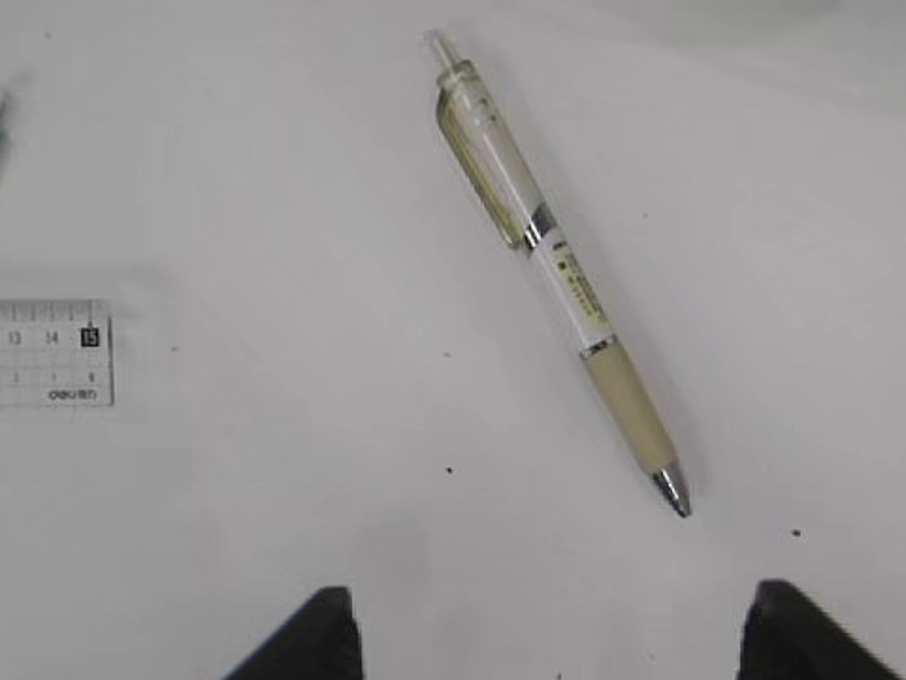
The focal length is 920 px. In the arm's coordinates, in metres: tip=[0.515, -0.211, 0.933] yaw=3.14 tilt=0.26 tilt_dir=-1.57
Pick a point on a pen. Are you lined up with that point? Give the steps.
Pen: pixel (473, 130)
Spot straight below the gripper: (538, 424)
Offset right in the picture ≈ -0.017 m
Offset up in the picture ≈ 0.080 m
Picture right, in the arm's axes = (cos(yaw), sin(yaw)) = (cos(3.14), sin(3.14)) = (-1.000, 0.002)
Picture up, in the arm's axes = (-sin(yaw), cos(yaw)) = (-0.002, -1.000)
Move = offset right * picture right + offset up * picture up = -0.017 * (-1.000, 0.002) + 0.080 * (-0.002, -1.000) = (0.017, -0.080) m
Target = tip + move = (0.515, -0.211) + (0.017, -0.080) = (0.532, -0.291) m
Distance to move = sqrt(0.017^2 + (-0.080)^2) = 0.082 m
Lined up (within 0.02 m)? 0.082 >= 0.02, so no
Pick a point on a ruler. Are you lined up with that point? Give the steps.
Ruler: pixel (17, 353)
Spot straight below the gripper: (538, 424)
Offset right in the picture ≈ -0.142 m
Offset up in the picture ≈ 0.021 m
Picture right, in the arm's axes = (cos(yaw), sin(yaw)) = (cos(3.14), sin(3.14)) = (-1.000, 0.002)
Picture up, in the arm's axes = (-sin(yaw), cos(yaw)) = (-0.002, -1.000)
Move = offset right * picture right + offset up * picture up = -0.142 * (-1.000, 0.002) + 0.021 * (-0.002, -1.000) = (0.142, -0.021) m
Target = tip + move = (0.515, -0.211) + (0.142, -0.021) = (0.657, -0.232) m
Distance to move = sqrt(0.142^2 + (-0.021)^2) = 0.144 m
Lined up (within 0.02 m)? 0.144 >= 0.02, so no
